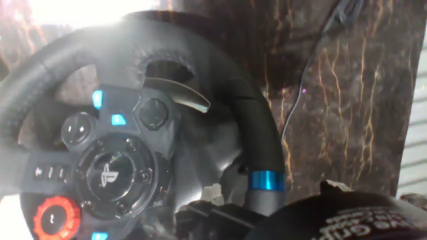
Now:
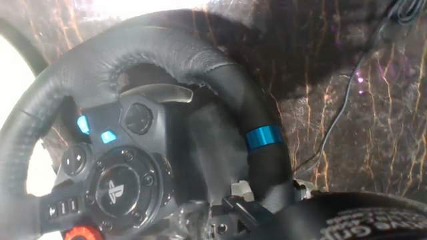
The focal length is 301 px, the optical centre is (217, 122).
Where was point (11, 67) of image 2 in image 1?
out of view
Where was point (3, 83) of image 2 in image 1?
out of view
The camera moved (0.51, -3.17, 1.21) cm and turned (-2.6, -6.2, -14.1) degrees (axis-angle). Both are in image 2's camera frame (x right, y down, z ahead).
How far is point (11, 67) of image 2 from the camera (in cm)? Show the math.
Same point in image 1: out of view, so can't triangulate
Depth ≈ 33.4 cm
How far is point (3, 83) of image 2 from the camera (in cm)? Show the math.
Same point in image 1: out of view, so can't triangulate
Depth ≈ 35.0 cm
